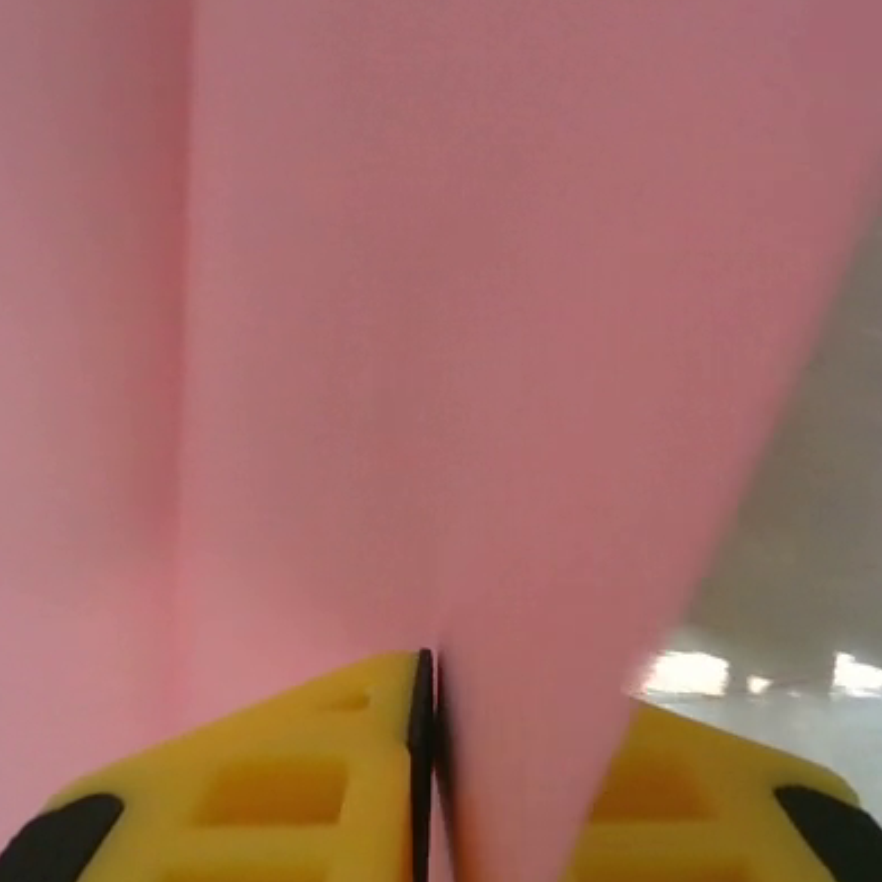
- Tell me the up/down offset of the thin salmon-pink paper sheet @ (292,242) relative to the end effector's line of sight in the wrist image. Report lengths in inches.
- 1.5 inches up.
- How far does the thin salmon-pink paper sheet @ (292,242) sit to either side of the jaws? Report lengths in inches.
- 0.7 inches left.
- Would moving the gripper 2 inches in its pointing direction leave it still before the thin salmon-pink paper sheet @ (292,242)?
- Nope.
